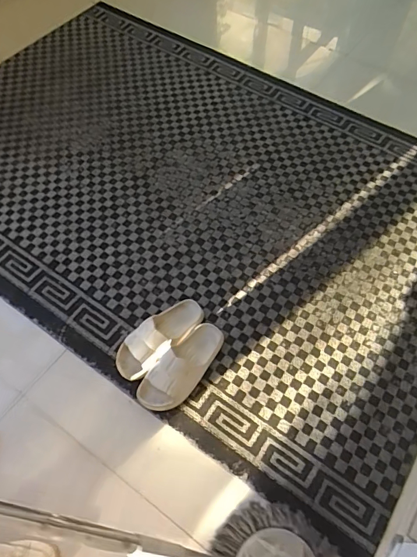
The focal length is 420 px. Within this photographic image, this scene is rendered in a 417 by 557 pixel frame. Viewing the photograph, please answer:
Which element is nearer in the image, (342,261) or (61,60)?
(342,261)

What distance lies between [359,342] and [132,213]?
0.71m

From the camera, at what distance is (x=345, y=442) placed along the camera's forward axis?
0.88 m

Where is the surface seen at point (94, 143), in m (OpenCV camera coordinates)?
(-0.360, -0.425, 1.345)

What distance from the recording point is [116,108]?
56.45 inches

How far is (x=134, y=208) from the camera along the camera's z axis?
1.22 m

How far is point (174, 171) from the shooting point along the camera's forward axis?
1298 millimetres

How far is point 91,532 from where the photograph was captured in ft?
1.67

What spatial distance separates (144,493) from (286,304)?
0.54 meters

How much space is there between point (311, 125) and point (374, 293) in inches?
25.92

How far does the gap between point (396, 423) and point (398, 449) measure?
0.182 ft

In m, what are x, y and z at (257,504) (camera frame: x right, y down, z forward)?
(0.097, 0.449, 0.820)

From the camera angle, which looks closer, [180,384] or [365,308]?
[180,384]

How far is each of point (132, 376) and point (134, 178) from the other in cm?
62.1

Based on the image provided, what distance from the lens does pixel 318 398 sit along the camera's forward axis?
3.070 ft

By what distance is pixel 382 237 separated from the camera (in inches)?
45.93

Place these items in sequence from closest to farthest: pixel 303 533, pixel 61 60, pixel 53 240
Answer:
pixel 303 533 → pixel 53 240 → pixel 61 60

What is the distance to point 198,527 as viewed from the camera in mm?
805

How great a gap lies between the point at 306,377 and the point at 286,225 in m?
0.45

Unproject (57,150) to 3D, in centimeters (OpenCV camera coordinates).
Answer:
(-47.4, -40.2, 134.5)

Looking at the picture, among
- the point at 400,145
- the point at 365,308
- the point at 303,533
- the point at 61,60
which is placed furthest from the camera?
the point at 61,60

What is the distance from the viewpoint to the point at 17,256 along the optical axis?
114.5 cm

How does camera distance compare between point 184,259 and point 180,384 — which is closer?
point 180,384
